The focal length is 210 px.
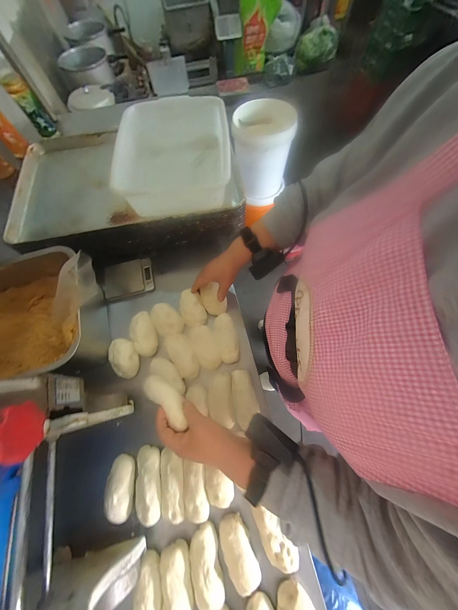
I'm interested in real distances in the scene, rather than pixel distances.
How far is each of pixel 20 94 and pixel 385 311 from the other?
3.933 ft

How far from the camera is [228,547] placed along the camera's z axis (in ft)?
1.141

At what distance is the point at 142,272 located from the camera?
21.30 inches

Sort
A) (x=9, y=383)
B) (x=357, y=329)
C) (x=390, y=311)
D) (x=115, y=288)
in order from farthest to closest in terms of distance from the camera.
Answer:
(x=115, y=288) > (x=9, y=383) > (x=357, y=329) > (x=390, y=311)

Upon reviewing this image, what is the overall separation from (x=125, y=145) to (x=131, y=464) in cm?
71.8

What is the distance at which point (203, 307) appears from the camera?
1.699ft

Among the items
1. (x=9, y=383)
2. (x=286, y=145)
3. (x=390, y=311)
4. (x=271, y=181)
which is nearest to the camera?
(x=390, y=311)

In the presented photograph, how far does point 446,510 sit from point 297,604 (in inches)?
15.30

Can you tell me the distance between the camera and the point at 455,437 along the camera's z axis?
131 mm

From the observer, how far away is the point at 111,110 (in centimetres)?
84.7

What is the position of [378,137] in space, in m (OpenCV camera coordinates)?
(0.153, -0.172, 0.213)

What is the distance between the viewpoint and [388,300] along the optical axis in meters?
0.174

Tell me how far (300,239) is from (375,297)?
0.206 metres

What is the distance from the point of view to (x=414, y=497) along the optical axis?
150 millimetres

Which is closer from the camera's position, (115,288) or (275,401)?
(115,288)

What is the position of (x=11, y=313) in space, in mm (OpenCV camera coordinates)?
(-492, 19, 470)

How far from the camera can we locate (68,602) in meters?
0.265

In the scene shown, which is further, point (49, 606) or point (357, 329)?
point (49, 606)

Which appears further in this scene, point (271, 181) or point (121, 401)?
point (271, 181)

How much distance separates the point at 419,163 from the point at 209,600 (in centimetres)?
63.0

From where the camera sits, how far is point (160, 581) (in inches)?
13.47

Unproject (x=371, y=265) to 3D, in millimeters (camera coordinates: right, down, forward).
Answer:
(126, -35, 184)

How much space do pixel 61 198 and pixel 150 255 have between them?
0.263 metres
